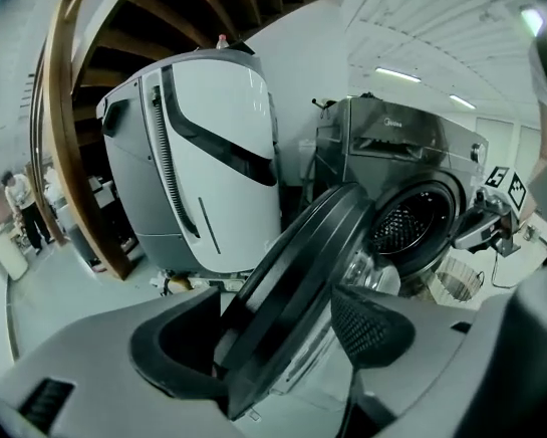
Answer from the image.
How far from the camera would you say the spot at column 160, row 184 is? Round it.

Roughly 44 cm

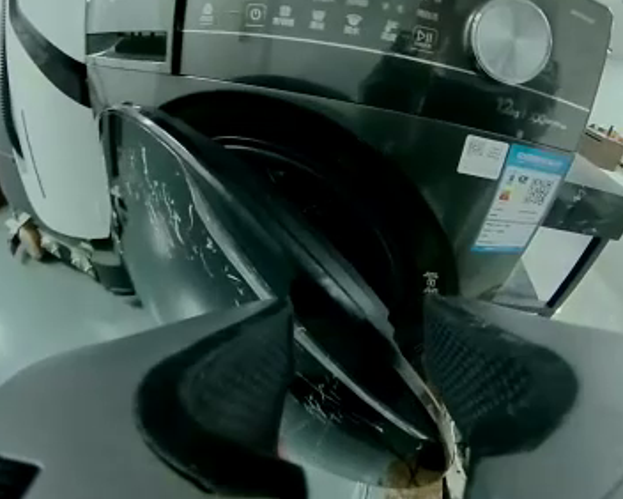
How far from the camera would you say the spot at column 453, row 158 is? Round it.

Roughly 20 cm

